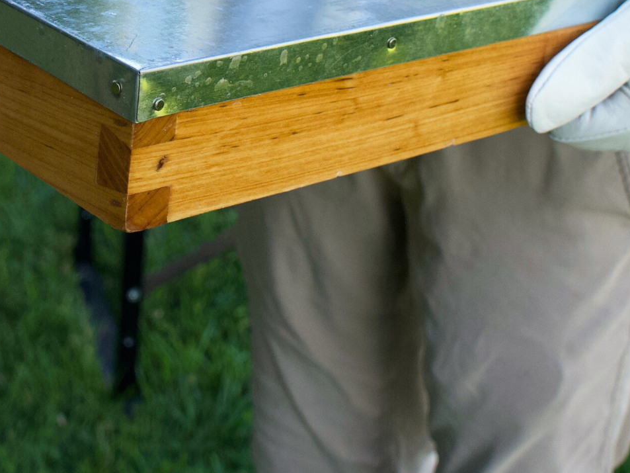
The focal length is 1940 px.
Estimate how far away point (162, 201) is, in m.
1.130
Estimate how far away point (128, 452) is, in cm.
230.0
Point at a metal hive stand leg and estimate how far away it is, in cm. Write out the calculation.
Pixel: (100, 307)
Opposite edges: (84, 209), (125, 391)
Apparent size = √((125 - 84)² + (391 - 209)²) = 187 px
Actual size ≈ 23.2 cm
Depth = focal length · actual size / apparent size = 1940 · 23.2 / 187 = 240.7 cm
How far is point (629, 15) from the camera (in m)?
1.251
